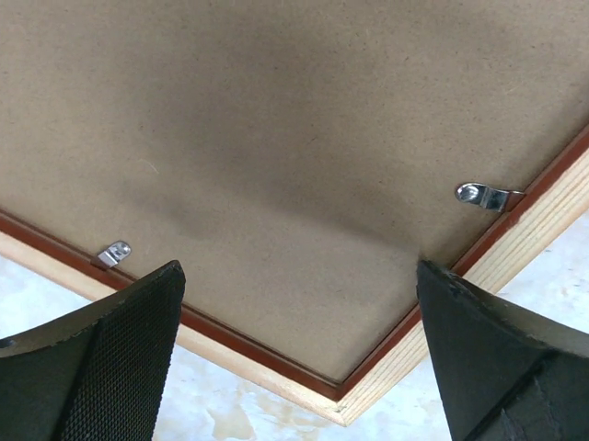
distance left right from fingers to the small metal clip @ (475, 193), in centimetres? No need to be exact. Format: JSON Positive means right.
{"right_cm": 6}
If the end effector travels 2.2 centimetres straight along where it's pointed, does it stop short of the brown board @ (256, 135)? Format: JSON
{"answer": true}
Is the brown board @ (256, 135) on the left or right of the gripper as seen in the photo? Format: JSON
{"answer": "left"}
